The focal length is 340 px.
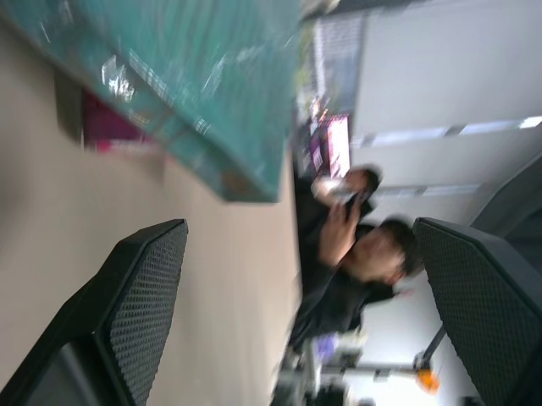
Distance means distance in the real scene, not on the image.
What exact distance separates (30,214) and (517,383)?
122 millimetres

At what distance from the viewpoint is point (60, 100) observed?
0.10 m

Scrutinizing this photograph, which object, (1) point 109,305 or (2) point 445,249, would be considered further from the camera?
(2) point 445,249

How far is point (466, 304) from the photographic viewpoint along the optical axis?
0.247ft

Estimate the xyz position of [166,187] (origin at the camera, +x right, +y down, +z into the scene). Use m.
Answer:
(-0.053, -0.009, 0.168)

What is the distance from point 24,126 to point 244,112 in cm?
8.4

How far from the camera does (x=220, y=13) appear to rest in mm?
133

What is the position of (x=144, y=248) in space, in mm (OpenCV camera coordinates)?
(-28, 10, 74)

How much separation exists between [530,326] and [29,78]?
5.23 inches

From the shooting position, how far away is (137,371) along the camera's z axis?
0.07m

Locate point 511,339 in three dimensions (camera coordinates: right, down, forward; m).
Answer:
(0.045, 0.025, 0.061)

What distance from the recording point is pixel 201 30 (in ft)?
0.40

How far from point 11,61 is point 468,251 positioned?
12.5 cm

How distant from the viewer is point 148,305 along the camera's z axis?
2.79 inches

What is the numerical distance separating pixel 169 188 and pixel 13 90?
0.09m

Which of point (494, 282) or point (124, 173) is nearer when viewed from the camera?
point (494, 282)

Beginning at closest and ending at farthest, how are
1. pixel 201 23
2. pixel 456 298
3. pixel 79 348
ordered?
pixel 79 348
pixel 456 298
pixel 201 23

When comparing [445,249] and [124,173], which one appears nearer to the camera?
[445,249]

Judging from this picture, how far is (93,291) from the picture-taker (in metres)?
0.06

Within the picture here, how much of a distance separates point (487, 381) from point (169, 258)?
77 millimetres

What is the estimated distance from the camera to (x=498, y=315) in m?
0.06

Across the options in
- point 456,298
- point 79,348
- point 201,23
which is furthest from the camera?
point 201,23

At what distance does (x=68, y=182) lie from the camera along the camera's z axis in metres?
0.11
